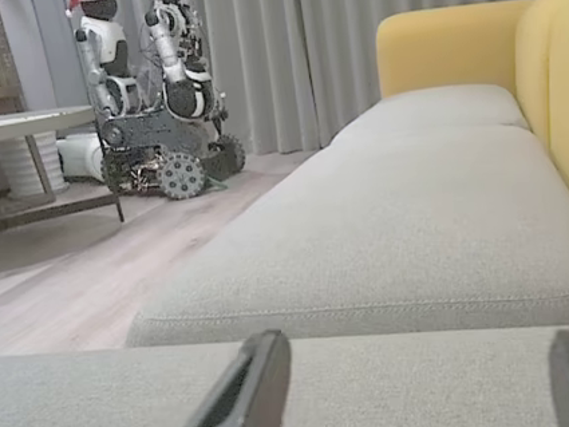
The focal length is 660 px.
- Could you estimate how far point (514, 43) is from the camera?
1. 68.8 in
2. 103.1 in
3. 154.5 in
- 2. 103.1 in
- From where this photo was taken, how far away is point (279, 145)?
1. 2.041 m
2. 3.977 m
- 2. 3.977 m
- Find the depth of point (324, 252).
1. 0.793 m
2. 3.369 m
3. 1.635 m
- 1. 0.793 m
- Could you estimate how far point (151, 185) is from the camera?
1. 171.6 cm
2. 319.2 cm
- 2. 319.2 cm
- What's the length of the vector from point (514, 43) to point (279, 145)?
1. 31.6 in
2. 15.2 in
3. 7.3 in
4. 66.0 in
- 4. 66.0 in
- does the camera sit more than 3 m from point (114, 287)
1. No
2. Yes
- 1. No
